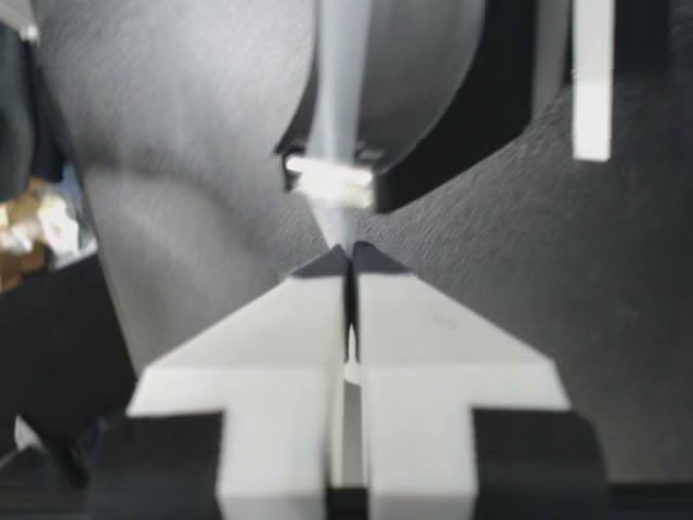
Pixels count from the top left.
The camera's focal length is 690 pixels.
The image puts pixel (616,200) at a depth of 17.4 cm.
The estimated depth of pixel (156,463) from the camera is 5.8 cm.
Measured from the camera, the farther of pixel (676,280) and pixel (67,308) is pixel (67,308).
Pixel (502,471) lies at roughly 5.7 cm from the camera.
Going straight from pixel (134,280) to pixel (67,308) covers 238.3 cm.
